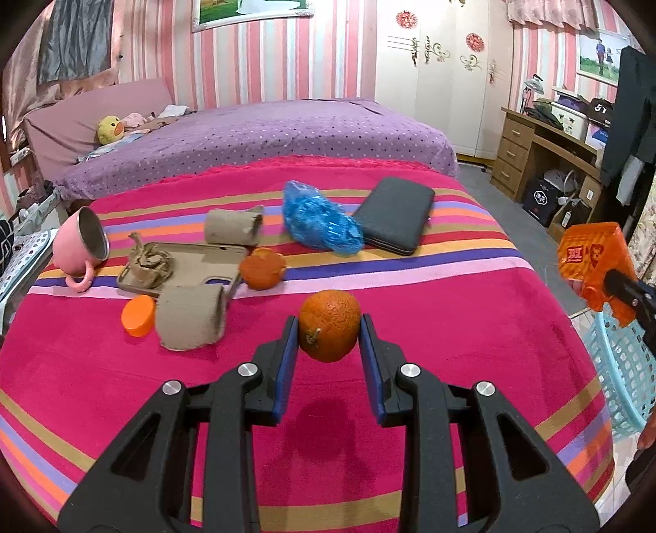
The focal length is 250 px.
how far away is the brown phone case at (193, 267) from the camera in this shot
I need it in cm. 23.1 cm
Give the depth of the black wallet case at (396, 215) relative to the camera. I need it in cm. 27.9 cm
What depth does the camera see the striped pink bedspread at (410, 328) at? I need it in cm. 18.3 cm
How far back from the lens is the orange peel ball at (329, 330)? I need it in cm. 10.7 cm
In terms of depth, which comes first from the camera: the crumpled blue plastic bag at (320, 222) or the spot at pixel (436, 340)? the spot at pixel (436, 340)
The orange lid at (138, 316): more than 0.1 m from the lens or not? yes
